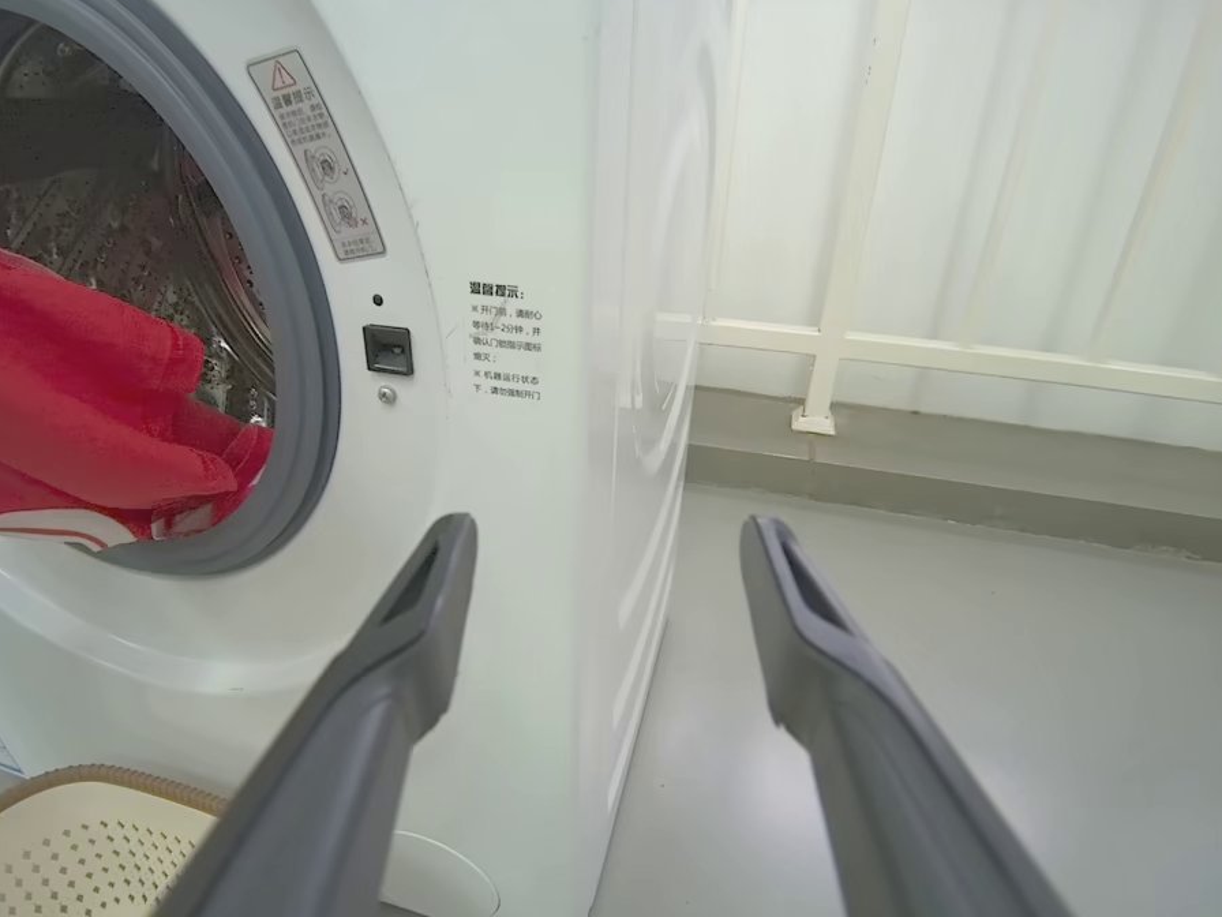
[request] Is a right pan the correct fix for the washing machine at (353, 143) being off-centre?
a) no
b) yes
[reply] a)
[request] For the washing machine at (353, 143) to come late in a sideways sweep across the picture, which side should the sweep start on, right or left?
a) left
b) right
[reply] b)
